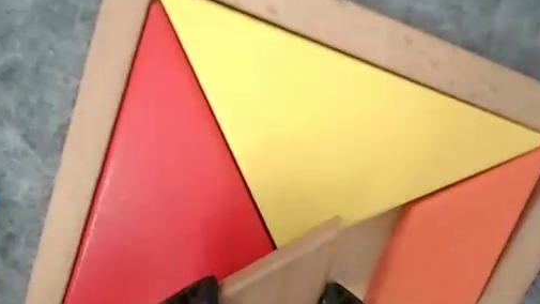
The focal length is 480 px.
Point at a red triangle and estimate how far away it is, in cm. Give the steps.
Pixel: (171, 198)
Opposite edges: (100, 176), (264, 225)
Size in pixels = √((264 − 100)² + (225 − 176)²) = 171 px
Real size ≈ 4.5 cm
Depth = focal length × real size ÷ size in pixels = 480 × 4.5 ÷ 171 = 12.6 cm
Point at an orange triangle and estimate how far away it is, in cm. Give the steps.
Pixel: (454, 246)
Opposite edges: (406, 207), (501, 255)
Size in pixels = √((501 − 406)² + (255 − 207)²) = 106 px
Real size ≈ 2.8 cm
Depth = focal length × real size ÷ size in pixels = 480 × 2.8 ÷ 106 = 12.7 cm
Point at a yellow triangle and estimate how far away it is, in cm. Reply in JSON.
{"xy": [338, 146], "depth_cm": 11.9}
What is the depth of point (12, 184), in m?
0.139
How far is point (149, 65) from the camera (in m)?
0.118
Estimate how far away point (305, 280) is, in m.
0.118
